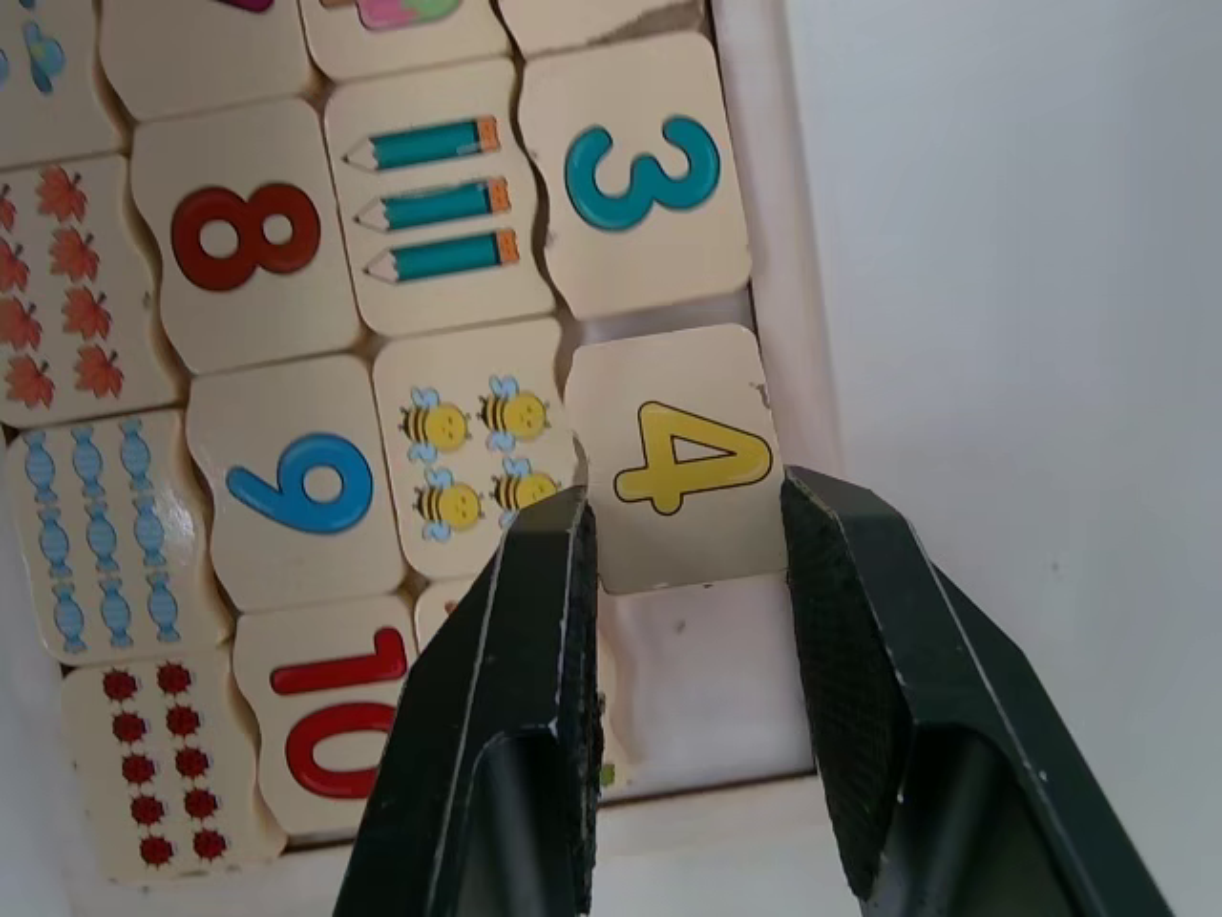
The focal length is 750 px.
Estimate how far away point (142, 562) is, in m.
0.111
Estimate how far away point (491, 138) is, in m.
0.102
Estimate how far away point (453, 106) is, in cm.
10.1
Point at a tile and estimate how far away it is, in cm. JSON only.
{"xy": [625, 132], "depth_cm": 10.2}
